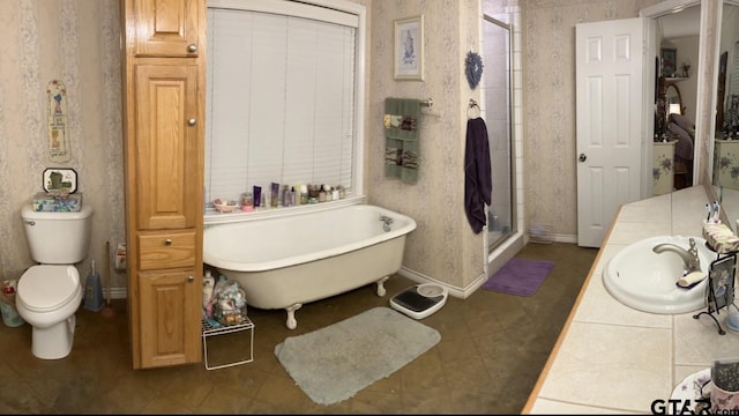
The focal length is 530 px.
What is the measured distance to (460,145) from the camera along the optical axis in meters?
3.71

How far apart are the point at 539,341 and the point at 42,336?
2.67 m

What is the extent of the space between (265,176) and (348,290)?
1.08m

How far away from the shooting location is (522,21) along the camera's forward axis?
5.06 metres

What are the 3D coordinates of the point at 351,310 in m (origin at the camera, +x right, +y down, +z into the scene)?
(-0.12, 0.67, 3.43)

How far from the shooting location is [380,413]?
205 cm

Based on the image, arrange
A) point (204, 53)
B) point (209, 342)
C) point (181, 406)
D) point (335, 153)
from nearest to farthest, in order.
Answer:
point (181, 406)
point (204, 53)
point (209, 342)
point (335, 153)

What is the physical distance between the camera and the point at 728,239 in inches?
76.4

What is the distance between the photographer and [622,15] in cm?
470

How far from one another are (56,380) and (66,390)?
0.55 feet

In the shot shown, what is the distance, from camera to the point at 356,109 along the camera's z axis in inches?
168

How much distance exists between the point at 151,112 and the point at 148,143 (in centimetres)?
14

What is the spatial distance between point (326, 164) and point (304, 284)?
1315mm

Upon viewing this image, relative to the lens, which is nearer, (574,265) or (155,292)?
(155,292)

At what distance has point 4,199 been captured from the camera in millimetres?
3250

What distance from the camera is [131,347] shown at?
9.12 ft

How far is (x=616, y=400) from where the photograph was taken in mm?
1436

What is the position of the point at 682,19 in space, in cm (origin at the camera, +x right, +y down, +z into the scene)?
(251, -151, 423)

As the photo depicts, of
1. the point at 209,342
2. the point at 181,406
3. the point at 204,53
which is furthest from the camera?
the point at 209,342

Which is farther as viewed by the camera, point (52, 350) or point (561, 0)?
point (561, 0)

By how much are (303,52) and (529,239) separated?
2830mm

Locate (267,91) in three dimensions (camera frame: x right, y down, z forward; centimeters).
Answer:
(-73, -83, 378)

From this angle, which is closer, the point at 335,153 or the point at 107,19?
the point at 107,19
